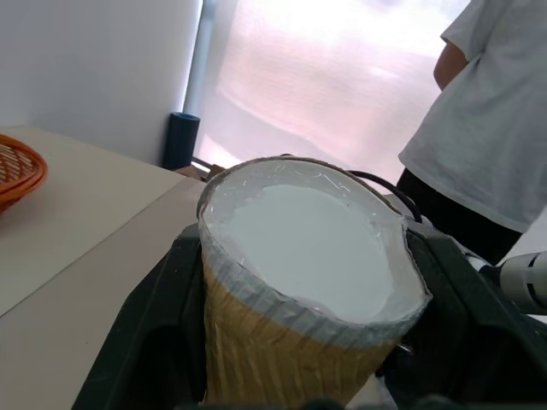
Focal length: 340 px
Prompt: What's the camera depth reading for the point at 121,220, in cm? No need to be exact.
Response: Around 52 centimetres.

Prompt: From where this photo was taken, how far away is the point at 491,192, in cm? No need to be exact.
Response: It's about 82 centimetres away.

Prompt: Which one is more distant from the lens: the point at 277,25 or the point at 363,188?
Response: The point at 277,25 is deeper.

Prompt: Along the viewing direction, how far away is the point at 274,237, in cm? No need to be exact.
Response: Roughly 7 centimetres.

Prompt: How far does the point at 285,379 lie from the point of view of this shot, in cm? No need to be exact.
Response: It's about 6 centimetres away.

Prompt: Q: distance between the point at 363,188 and the point at 277,25, in cm? No need to be exact.
Response: Roughly 137 centimetres in a straight line.

